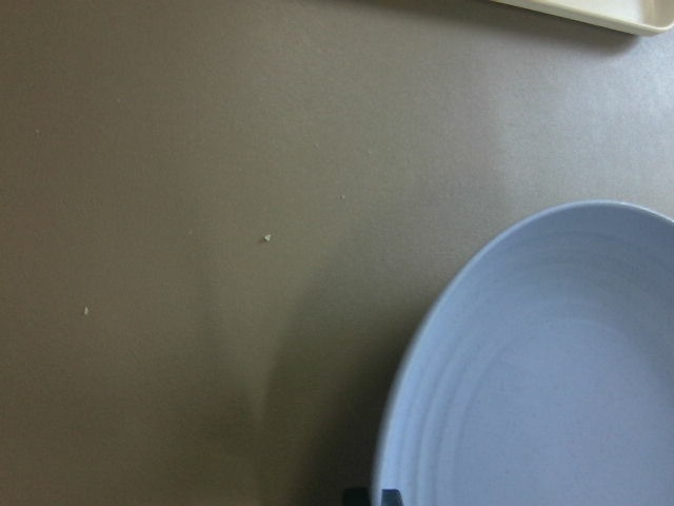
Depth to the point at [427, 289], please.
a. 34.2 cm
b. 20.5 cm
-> b
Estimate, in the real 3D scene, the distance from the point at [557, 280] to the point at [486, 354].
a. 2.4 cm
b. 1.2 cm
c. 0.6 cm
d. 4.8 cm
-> d
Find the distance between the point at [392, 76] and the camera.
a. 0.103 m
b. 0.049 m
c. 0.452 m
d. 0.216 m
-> d
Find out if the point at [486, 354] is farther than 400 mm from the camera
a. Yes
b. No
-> b
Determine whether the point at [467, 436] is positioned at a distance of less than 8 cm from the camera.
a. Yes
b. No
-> b
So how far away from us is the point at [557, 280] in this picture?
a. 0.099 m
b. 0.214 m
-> b
